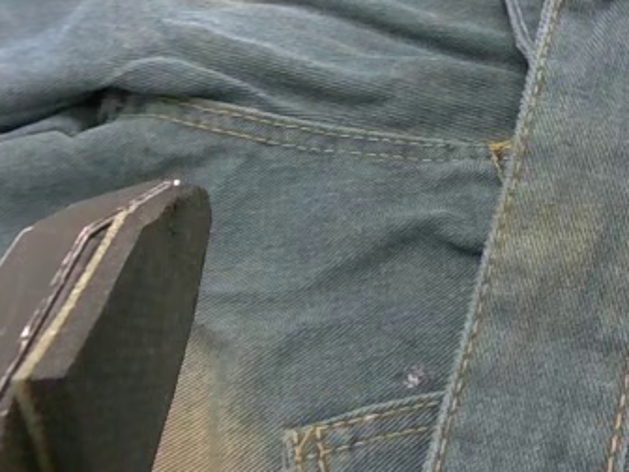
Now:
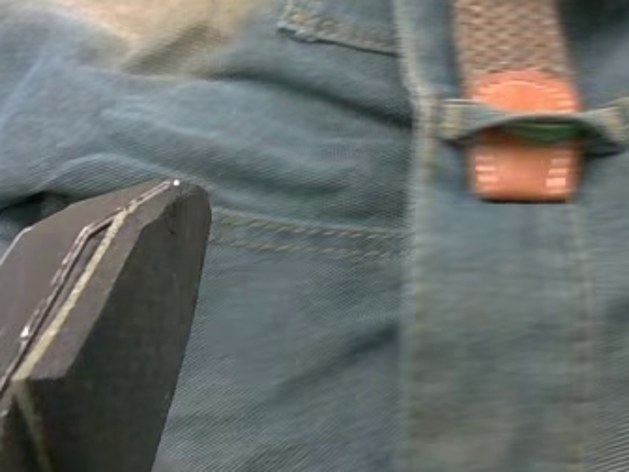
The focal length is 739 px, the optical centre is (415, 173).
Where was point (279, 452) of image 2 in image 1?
[319, 329]
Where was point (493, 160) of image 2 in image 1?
moved
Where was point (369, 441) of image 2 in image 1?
[404, 321]
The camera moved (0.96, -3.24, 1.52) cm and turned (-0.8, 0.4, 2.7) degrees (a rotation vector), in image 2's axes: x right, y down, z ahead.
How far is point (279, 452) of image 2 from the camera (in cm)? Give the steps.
Same point in image 1: (319, 329)
Lens distortion: small
Without the rotation = (319, 329) rotated by (0.8, -0.4, -2.7) degrees = (321, 323)
Shift in y = 323 - 452 = -129 px
Pixels from centre = 323 - 173 = 150 px
Depth = (focal length × move down - pixels from centre × move ahead) / shift = (739 × (-3.24) - 150 × 1.52) / (-129) = (-2394.36 - 228) / (-129) = -2622.36 / (-129) = 20.3 cm
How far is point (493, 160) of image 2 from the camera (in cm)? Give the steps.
Same point in image 1: it moved, so can't triangulate
Depth ≈ 21.9 cm
